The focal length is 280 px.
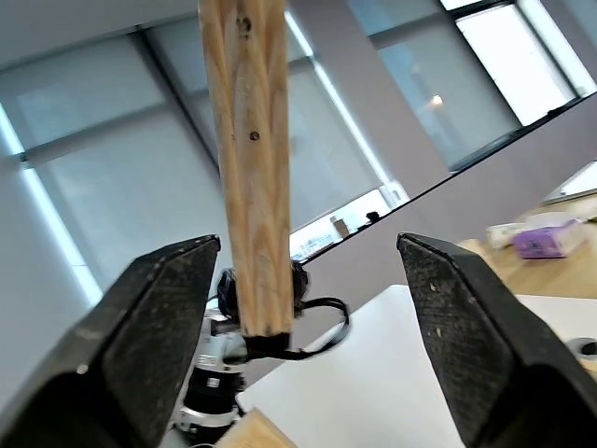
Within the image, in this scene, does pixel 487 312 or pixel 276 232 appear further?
pixel 276 232

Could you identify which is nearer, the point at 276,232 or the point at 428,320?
the point at 428,320

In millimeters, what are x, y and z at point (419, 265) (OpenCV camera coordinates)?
(35, 10, 85)

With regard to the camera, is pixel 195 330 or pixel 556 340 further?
pixel 195 330

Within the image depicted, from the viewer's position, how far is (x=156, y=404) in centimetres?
6.4

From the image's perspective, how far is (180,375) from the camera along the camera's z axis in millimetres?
73

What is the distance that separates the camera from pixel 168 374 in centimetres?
6.8

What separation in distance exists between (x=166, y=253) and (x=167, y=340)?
2.1 cm

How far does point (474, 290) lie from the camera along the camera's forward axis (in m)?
0.060

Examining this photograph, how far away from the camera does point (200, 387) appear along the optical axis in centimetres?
30.6

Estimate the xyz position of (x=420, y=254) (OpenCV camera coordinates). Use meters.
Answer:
(0.034, 0.006, 0.084)

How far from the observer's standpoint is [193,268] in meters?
0.081

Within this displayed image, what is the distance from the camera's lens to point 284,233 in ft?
0.494

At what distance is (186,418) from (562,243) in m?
0.895

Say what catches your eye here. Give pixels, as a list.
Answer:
- wooden leg (248, 169)

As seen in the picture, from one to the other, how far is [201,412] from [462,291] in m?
0.340

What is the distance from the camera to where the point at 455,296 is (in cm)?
6.5
